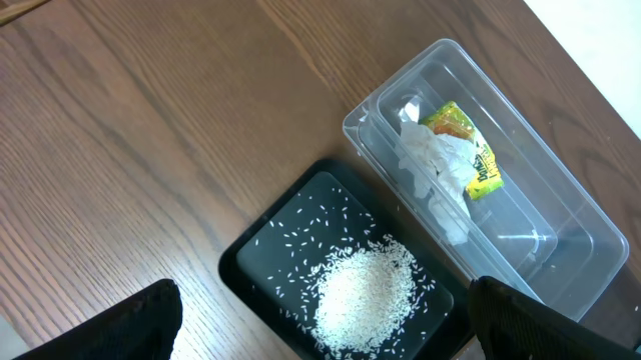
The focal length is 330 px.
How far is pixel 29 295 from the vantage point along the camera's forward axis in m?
0.347

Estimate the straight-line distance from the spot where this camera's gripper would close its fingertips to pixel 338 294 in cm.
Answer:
31.9

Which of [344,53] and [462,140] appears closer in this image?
[462,140]

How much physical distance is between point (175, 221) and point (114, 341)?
1.110 feet

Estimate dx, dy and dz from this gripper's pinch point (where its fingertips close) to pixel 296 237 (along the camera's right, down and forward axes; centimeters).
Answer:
(-3.1, 3.5, 30.3)

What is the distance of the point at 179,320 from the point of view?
9.6cm

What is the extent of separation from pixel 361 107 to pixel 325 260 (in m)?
0.205

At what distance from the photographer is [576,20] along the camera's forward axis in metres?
0.472

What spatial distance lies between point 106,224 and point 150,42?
22.8 centimetres

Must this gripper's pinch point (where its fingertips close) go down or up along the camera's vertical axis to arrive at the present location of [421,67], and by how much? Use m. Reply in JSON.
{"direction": "up", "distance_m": 0.160}

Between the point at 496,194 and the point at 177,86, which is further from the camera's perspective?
the point at 496,194

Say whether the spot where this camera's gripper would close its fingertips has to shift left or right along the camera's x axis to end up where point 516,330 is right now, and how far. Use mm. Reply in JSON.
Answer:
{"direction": "right", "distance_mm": 46}

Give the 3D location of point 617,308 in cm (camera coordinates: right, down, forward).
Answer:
(41.9, 18.2, 45.9)

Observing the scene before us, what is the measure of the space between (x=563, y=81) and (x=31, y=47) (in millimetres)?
728

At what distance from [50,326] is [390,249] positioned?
1.281 feet

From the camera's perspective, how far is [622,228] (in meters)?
0.482

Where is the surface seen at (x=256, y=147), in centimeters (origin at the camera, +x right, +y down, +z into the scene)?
(-8.3, -4.2, 40.6)

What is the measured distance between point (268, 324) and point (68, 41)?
415mm

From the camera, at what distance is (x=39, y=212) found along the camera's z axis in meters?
0.359

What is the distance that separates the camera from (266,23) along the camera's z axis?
1.410 feet

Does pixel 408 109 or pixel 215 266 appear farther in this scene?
pixel 408 109

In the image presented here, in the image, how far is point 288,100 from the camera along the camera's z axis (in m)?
0.421

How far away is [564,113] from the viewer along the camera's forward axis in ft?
1.618

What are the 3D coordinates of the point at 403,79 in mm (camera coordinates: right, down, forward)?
(90, -114, 365)

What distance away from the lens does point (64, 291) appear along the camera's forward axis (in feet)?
1.155
